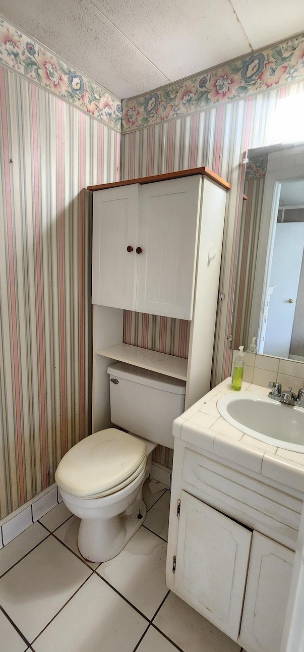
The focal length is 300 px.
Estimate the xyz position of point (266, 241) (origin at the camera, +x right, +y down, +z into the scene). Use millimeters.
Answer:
(497, -363, 1274)

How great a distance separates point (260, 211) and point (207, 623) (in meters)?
1.67

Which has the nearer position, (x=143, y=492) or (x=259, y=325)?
(x=259, y=325)

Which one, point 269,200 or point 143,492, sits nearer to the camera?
point 269,200

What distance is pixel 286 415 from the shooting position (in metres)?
1.17

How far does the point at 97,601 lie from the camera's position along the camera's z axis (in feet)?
3.92

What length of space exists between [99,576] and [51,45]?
229 centimetres

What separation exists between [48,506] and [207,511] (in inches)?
40.7

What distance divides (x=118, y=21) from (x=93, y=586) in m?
2.26

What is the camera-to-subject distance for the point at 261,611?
0.91 m

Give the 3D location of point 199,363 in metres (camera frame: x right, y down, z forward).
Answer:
(0.22, 0.18, 1.40)

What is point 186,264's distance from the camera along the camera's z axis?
123 centimetres

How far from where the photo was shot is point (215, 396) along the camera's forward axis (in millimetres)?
1246

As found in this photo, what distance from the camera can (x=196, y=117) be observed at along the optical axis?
142 centimetres

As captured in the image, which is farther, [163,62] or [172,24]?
[163,62]

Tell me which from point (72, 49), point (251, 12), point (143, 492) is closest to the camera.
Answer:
point (251, 12)

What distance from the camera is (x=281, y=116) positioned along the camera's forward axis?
120 cm

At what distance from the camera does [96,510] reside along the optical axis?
47.9 inches

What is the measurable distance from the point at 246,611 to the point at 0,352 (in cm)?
129

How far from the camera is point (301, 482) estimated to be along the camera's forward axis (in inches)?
30.6

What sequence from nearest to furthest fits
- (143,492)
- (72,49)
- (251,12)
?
1. (251,12)
2. (72,49)
3. (143,492)

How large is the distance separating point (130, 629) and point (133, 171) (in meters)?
2.09

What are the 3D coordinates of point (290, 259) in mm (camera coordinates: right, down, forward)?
(573, -275, 1222)
